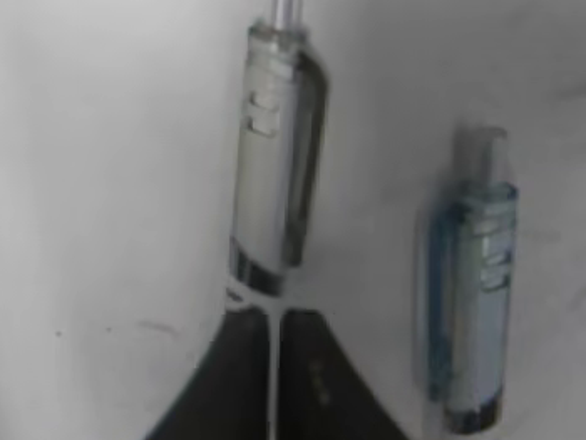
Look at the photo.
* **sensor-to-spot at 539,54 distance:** 6.2 inches
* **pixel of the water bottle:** no water bottle visible
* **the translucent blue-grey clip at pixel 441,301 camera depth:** 6.7 inches
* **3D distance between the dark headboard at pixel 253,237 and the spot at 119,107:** not in the image
